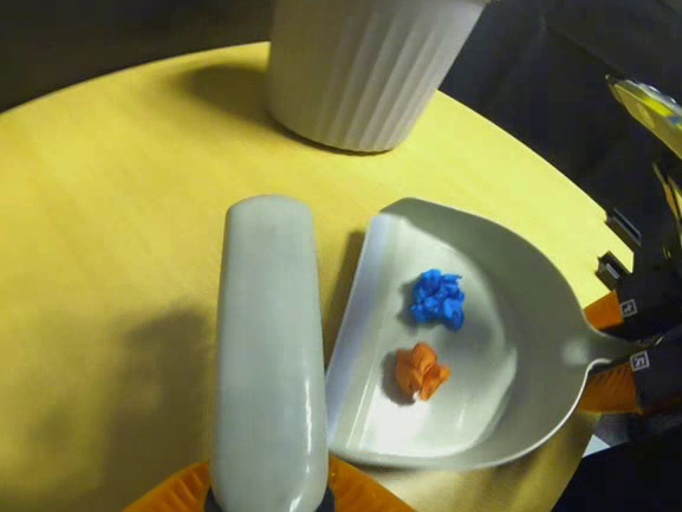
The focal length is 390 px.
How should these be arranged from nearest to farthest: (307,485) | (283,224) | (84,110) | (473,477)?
(307,485) < (283,224) < (473,477) < (84,110)

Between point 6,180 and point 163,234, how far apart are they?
7.20 inches

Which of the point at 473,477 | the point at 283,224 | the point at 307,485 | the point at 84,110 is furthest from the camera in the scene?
the point at 84,110

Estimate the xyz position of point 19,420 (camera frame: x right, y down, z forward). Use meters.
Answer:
(-0.197, 0.116, 0.151)

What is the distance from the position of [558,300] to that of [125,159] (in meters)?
0.38

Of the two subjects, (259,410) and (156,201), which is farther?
(156,201)

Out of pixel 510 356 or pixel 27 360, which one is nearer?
pixel 27 360

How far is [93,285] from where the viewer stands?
217mm

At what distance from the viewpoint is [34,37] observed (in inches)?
9.48

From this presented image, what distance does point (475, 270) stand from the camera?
0.30 m

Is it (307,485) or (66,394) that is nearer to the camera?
(307,485)

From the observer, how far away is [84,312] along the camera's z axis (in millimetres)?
205

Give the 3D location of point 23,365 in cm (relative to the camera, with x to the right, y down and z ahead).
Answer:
(-20.3, 7.8, 17.1)

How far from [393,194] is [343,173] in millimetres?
51

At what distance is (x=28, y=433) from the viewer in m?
0.15

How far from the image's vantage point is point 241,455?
0.300ft

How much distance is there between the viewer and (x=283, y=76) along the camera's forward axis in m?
0.32

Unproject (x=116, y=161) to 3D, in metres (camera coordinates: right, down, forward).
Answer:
(-0.193, -0.101, 0.283)

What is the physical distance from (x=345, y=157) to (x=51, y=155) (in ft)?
0.94

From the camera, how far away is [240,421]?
0.321ft

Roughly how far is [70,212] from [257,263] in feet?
0.71

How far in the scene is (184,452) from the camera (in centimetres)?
17.7

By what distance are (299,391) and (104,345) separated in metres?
0.16
